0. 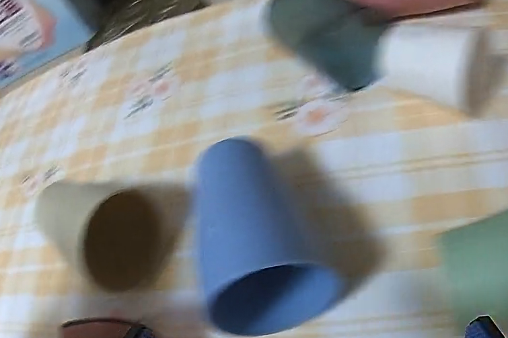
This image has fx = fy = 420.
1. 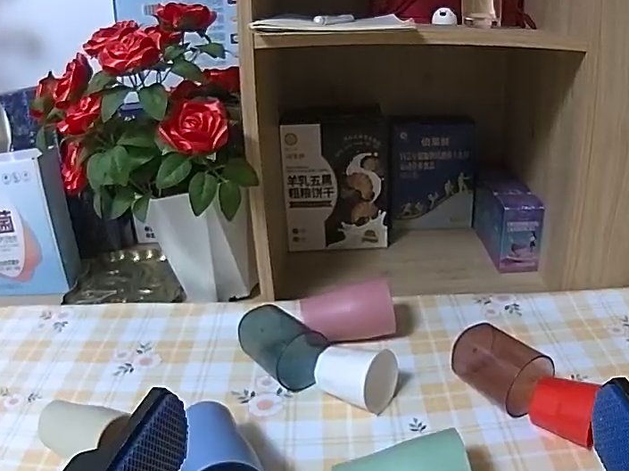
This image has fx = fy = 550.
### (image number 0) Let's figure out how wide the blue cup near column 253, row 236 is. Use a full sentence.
The real width of the blue cup near column 253, row 236 is roughly 0.061 metres.

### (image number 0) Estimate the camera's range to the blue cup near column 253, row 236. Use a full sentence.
The depth of the blue cup near column 253, row 236 is 0.191 metres.

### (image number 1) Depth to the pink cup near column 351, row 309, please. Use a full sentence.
The z-distance from the camera to the pink cup near column 351, row 309 is 0.631 metres.

